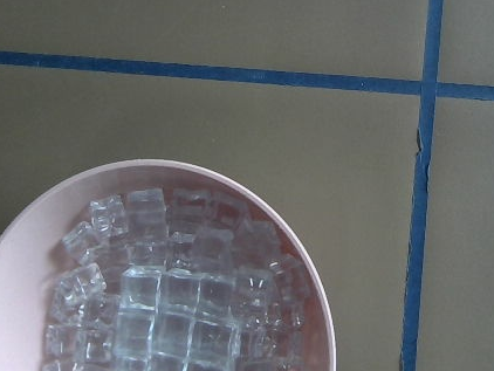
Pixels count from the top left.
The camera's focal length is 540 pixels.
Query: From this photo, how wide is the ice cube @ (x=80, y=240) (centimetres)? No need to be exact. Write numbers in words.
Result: Two centimetres.
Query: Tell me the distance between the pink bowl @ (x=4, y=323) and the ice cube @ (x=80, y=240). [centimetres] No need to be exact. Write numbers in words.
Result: Six centimetres.
